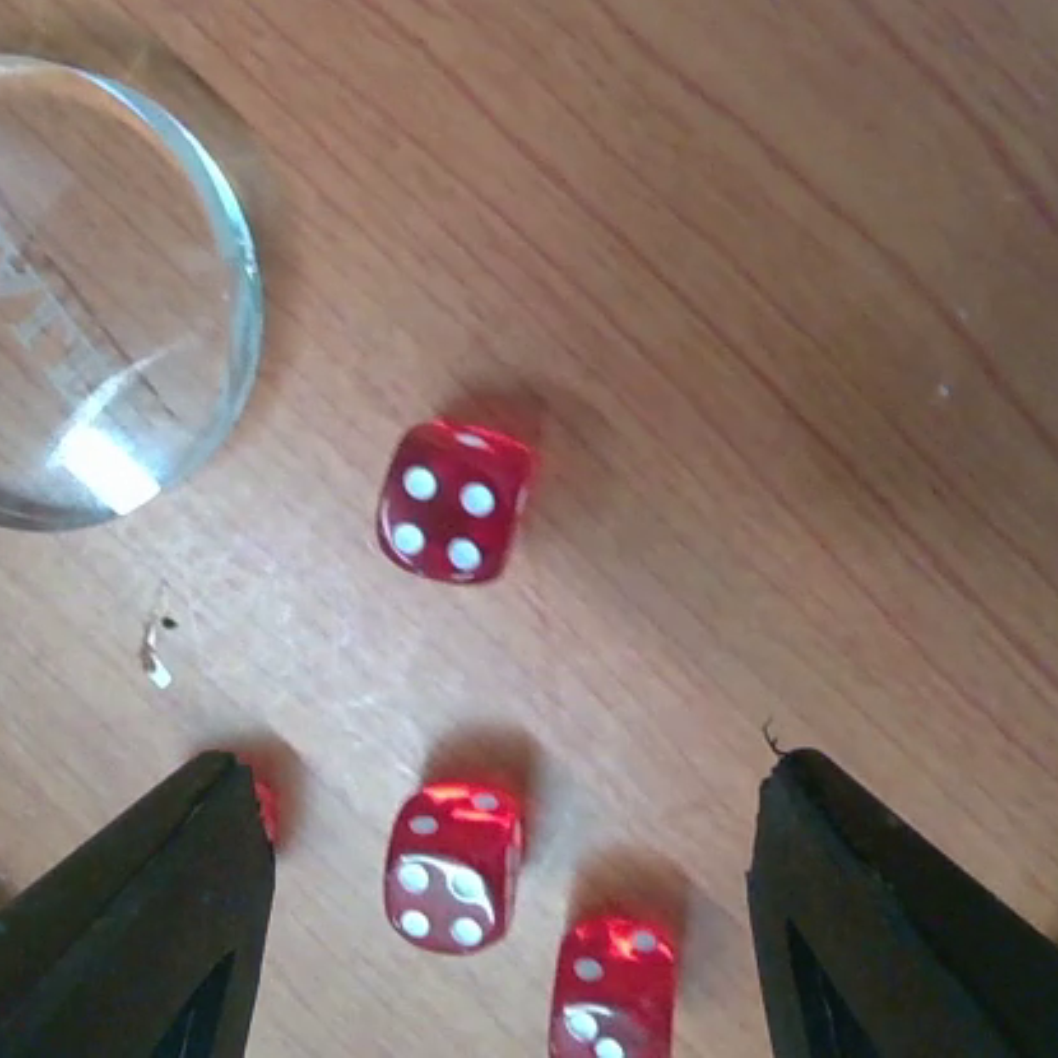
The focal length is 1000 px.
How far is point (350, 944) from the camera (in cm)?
14.8
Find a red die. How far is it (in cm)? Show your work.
Pixel: (457, 829)
Edge pixels: (387, 858), (516, 876)
Span in the image = sqrt((516 - 387)**2 + (876 - 858)**2) = 130 px
Physical span ~ 1.7 cm
Depth = focal length * physical span / span in the image = 1000 * 1.7 / 130 = 13.1 cm
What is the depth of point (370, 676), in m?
0.14
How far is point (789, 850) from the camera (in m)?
0.08
